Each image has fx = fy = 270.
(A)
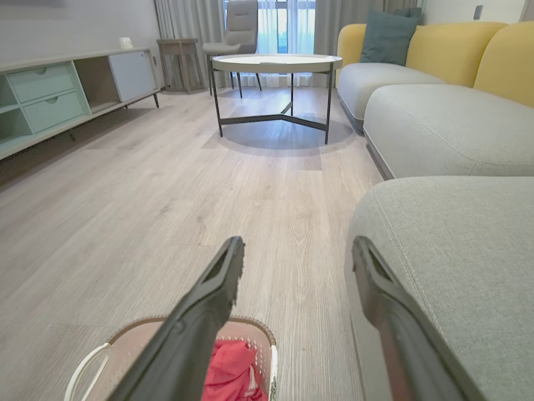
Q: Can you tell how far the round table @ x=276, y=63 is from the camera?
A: 1.58 metres
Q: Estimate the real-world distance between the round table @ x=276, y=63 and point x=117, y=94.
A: 1.27 metres
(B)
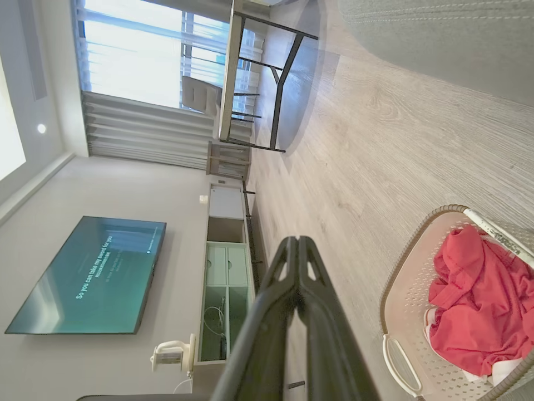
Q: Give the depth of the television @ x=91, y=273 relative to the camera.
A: 2.51 metres
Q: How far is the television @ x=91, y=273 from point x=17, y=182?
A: 1.73 metres
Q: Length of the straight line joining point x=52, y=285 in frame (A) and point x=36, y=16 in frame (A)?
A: 2.36 metres
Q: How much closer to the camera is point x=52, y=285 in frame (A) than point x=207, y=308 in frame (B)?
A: 1.14 metres
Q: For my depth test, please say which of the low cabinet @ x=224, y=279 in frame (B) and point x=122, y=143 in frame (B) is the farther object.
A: point x=122, y=143 in frame (B)
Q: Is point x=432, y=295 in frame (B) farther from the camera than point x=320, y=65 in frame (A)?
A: nope
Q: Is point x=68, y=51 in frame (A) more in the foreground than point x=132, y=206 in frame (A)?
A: nope
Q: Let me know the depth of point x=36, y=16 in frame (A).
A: 2.14 metres
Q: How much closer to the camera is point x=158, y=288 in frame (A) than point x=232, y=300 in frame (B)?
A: 1.15 metres
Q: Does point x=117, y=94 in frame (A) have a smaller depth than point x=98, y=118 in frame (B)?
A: yep
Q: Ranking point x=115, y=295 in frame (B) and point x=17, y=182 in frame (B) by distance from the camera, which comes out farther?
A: point x=17, y=182 in frame (B)
